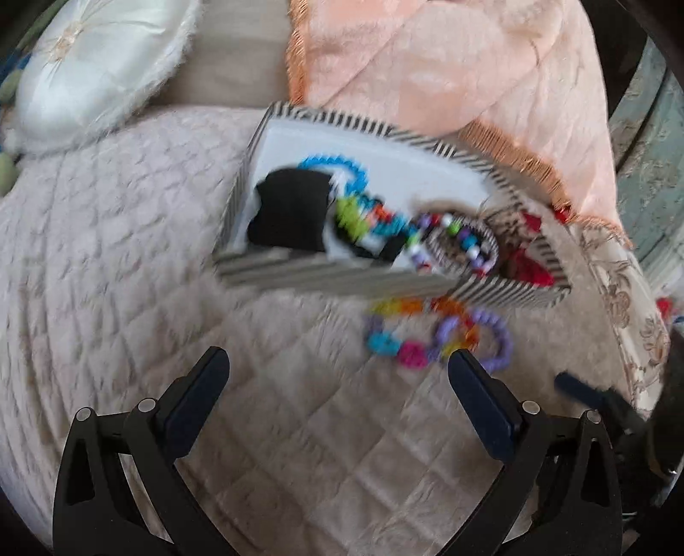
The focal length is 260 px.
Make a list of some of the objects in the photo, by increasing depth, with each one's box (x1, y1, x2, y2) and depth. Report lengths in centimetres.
1. colorful bead bracelet: [366, 298, 513, 373]; 16.9 cm
2. colorful bead bracelet: [336, 194, 414, 243]; 19.0 cm
3. colorful bead bracelet: [414, 213, 498, 275]; 20.0 cm
4. striped open box: [213, 102, 571, 306]; 30.7 cm

